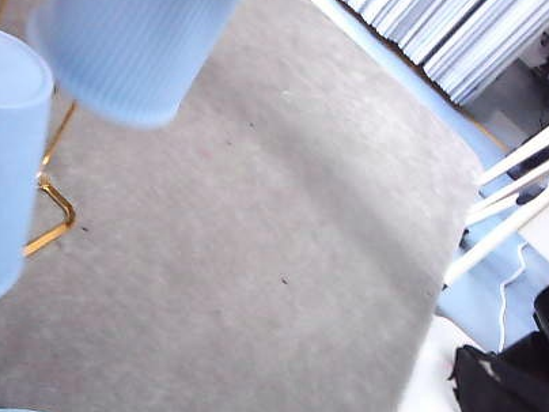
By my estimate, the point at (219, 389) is 0.387 m from the camera.
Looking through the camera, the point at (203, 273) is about 0.444 m away.
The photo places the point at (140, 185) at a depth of 0.463 m.
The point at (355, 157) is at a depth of 0.698 m.
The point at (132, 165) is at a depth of 0.473 m.
